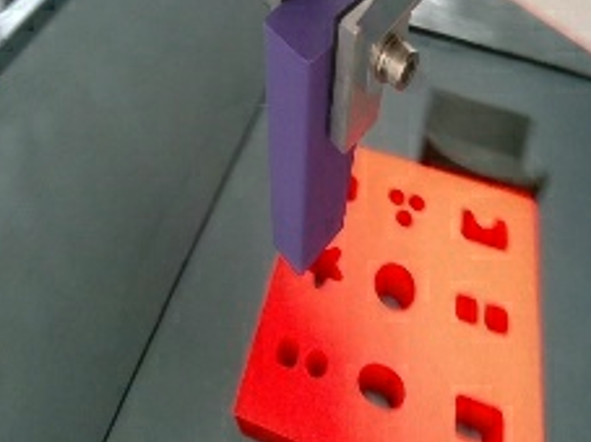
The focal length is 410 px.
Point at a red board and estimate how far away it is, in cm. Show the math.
Position in the image: (404, 365)
Opposite edges: (269, 294), (540, 370)
Size in pixels = √((540 - 269)² + (370 - 294)²) = 281 px
Physical size ≈ 22.6 cm
Depth = focal length × physical size / size in pixels = 410 × 22.6 / 281 = 33.0 cm
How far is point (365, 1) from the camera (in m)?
0.117
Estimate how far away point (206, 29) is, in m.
0.489
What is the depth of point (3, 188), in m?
0.324
